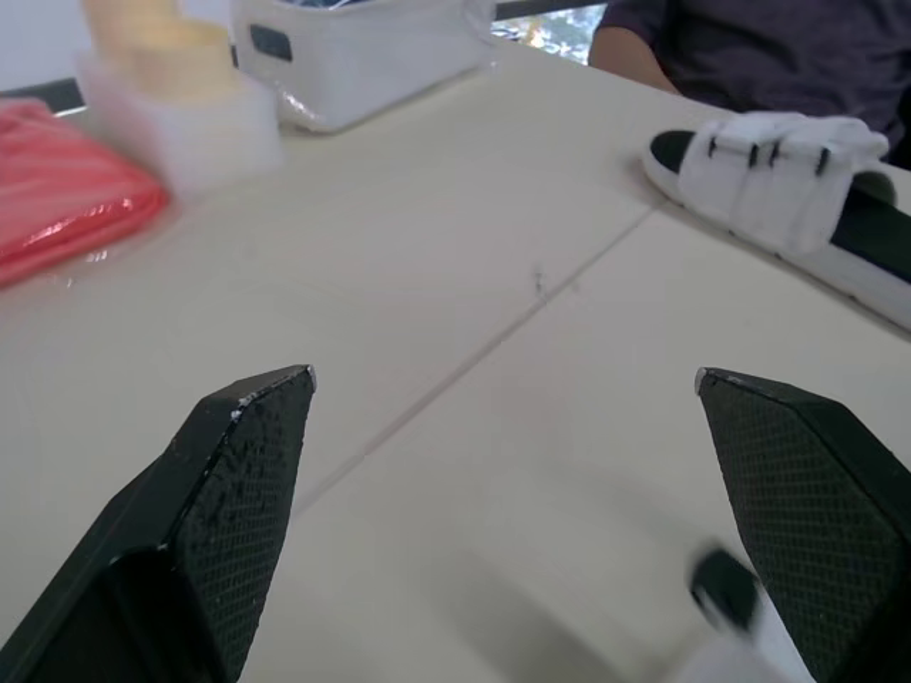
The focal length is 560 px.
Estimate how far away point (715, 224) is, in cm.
37.8
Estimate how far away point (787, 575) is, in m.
0.07
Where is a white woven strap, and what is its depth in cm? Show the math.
Position in the image: (763, 174)
Opposite edges: (703, 128), (843, 198)
Apparent size = √((843 - 703)² + (198 - 128)²) = 157 px
Physical size ≈ 9.7 cm
Distance from the camera = focal length × physical size / apparent size = 560 × 9.7 / 157 = 34.6 cm
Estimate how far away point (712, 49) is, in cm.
76.0
